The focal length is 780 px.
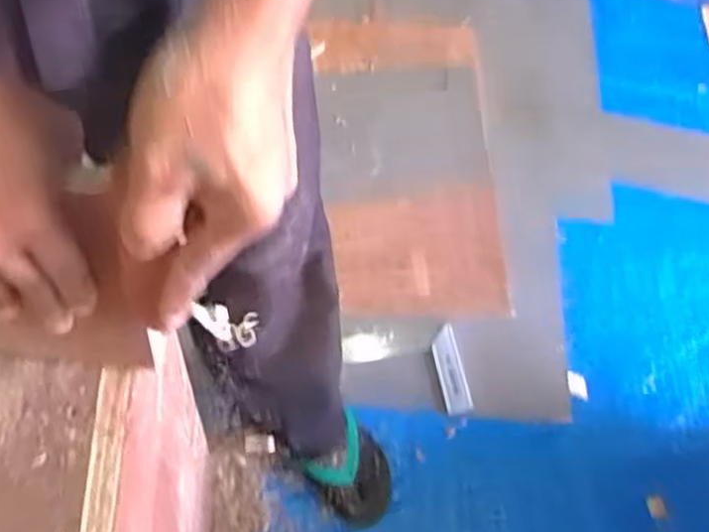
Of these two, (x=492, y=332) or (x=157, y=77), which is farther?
(x=492, y=332)

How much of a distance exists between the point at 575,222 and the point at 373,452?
1.797 feet

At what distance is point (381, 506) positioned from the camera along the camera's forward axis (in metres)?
1.043

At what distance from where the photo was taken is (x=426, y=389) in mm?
1145

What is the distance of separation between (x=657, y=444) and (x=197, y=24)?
1023 millimetres

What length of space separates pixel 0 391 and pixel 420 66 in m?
1.086

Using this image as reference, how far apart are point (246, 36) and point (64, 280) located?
0.171 m

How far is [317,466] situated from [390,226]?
401 millimetres

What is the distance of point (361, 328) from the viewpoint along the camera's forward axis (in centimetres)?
118.4

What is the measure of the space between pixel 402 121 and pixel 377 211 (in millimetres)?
178

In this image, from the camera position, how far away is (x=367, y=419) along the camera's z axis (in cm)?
110.5

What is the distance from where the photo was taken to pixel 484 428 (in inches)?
43.79

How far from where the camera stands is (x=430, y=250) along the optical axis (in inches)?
48.44

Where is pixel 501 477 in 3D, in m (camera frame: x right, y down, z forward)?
(0.198, 0.286, 1.076)

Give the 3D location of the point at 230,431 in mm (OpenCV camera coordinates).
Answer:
(-168, 223, 1054)

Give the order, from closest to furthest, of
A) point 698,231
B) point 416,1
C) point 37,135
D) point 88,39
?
point 37,135 < point 88,39 < point 698,231 < point 416,1

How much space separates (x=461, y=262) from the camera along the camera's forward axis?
1.224 metres

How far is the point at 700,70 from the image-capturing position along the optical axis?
61.65 inches

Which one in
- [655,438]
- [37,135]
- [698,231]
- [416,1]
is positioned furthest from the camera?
[416,1]

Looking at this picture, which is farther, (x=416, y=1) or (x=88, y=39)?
(x=416, y=1)

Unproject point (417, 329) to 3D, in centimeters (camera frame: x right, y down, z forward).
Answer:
(9.6, 9.5, 118.8)

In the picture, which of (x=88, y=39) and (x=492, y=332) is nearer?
(x=88, y=39)

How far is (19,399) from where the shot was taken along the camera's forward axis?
475 millimetres
